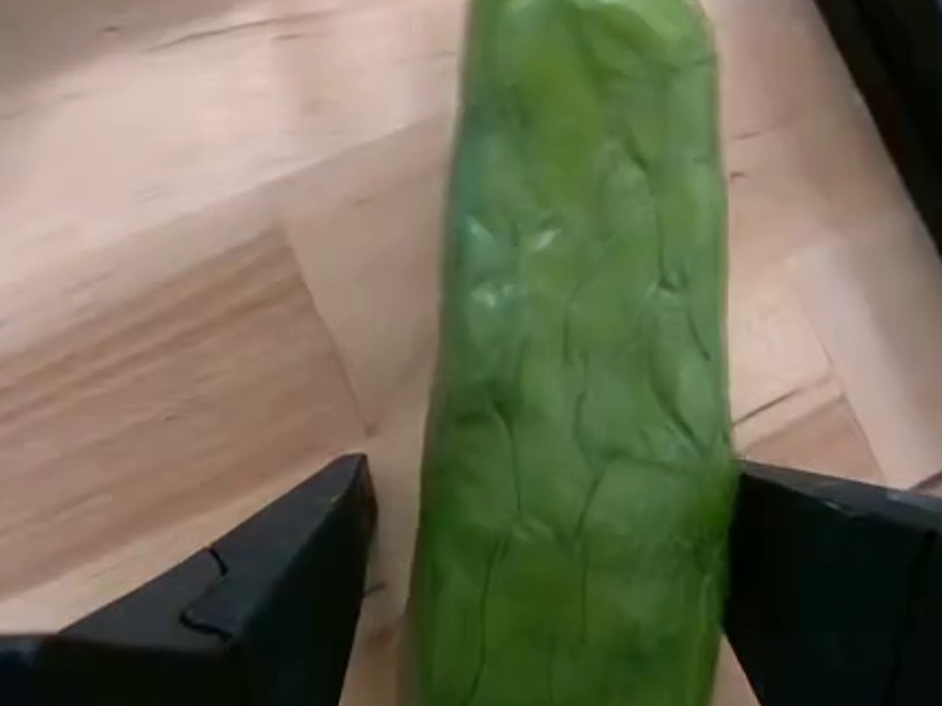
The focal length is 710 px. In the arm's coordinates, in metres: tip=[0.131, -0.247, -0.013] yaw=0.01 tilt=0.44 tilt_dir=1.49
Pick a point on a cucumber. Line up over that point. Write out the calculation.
Cucumber: at (568, 361)
Spot straight below the gripper: (528, 481)
Offset right in the picture ~ 0.001 m
Offset up in the picture ~ 0.016 m
Picture right, in the arm's axes = (cos(yaw), sin(yaw)) = (cos(0.01), sin(0.01)) = (1.000, 0.010)
Picture up, in the arm's axes = (-sin(yaw), cos(yaw)) = (-0.010, 1.000)
Move = offset right * picture right + offset up * picture up = 0.001 * (1.000, 0.010) + 0.016 * (-0.010, 1.000) = (0.001, 0.016) m
Goal = tip + move = (0.131, -0.247) + (0.001, 0.016) = (0.132, -0.231) m
Distance to move = sqrt(0.001**2 + 0.016**2) = 0.016 m
Lined up already (within 0.02 m)? 0.016 < 0.02, so yes
